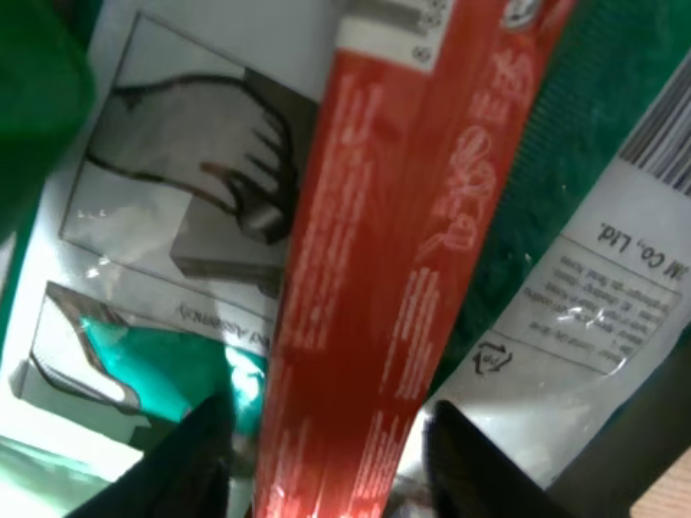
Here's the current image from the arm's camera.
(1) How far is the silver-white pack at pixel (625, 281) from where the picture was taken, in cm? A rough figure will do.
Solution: 9 cm
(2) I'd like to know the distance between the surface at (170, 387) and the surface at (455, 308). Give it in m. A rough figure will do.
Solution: 0.06 m
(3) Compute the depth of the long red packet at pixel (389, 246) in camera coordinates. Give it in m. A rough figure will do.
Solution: 0.07 m
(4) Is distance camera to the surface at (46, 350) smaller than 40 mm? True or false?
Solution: false
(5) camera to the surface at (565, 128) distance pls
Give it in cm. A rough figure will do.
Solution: 8 cm
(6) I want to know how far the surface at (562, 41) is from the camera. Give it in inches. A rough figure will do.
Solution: 3 in
